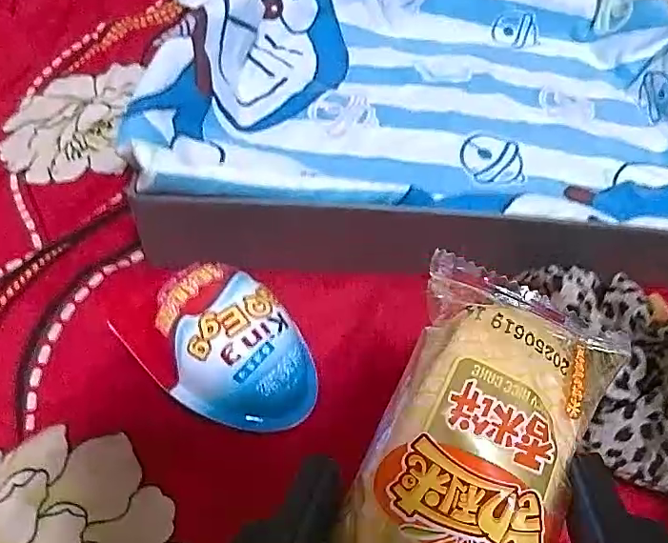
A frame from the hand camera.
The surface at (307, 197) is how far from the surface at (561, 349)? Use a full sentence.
The direct distance between the surface at (561, 349) and the surface at (307, 197) works out to 12.4 centimetres.
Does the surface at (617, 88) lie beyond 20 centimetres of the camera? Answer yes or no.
yes
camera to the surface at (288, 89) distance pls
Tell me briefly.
The surface at (288, 89) is at a depth of 31.6 centimetres.
